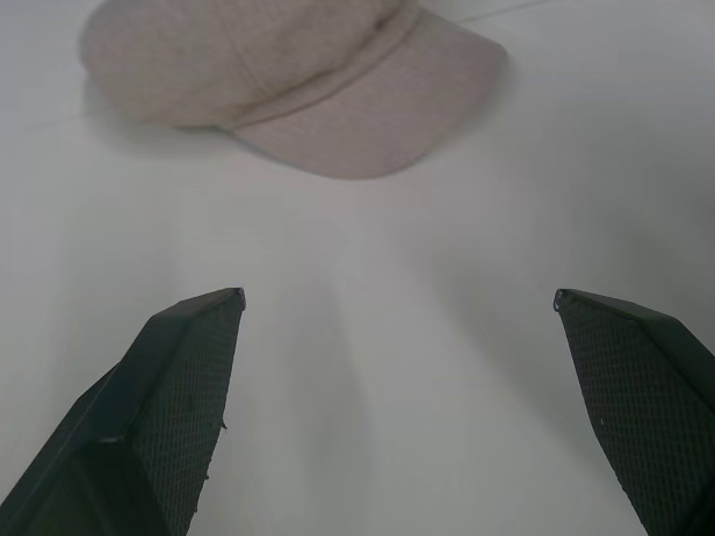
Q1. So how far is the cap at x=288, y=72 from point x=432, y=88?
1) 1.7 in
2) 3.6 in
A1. 2

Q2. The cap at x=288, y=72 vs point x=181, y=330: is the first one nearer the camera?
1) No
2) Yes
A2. 1

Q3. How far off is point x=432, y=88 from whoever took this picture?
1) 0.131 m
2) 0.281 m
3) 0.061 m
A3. 2

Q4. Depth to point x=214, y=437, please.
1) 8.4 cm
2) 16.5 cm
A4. 1

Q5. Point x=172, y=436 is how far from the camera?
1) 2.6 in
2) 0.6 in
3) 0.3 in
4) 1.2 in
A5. 1

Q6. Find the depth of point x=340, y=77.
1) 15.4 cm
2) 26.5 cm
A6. 2

